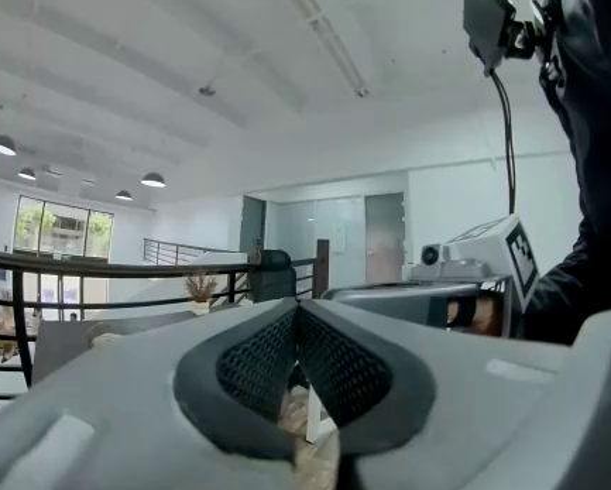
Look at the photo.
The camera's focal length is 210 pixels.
Query: What depth would a depth sensor at the camera report for the surface at (x=261, y=123)?
(A) 3.75 meters (B) 5.65 meters
Result: (A) 3.75 meters
Query: What depth would a depth sensor at the camera report for the surface at (x=414, y=191)?
(A) 0.51 meters (B) 1.42 meters (C) 0.85 meters (D) 2.36 meters
Result: (D) 2.36 meters
Query: What depth would a depth sensor at the camera report for the surface at (x=449, y=206)?
(A) 2.17 meters (B) 4.18 meters (C) 1.13 meters
Result: (A) 2.17 meters
Query: What depth would a depth sensor at the camera report for the surface at (x=323, y=48)?
(A) 1.72 meters (B) 2.91 meters
Result: (A) 1.72 meters
Query: What depth would a depth sensor at the camera report for the surface at (x=431, y=55)?
(A) 1.72 meters (B) 2.63 meters (C) 4.00 meters
Result: (A) 1.72 meters
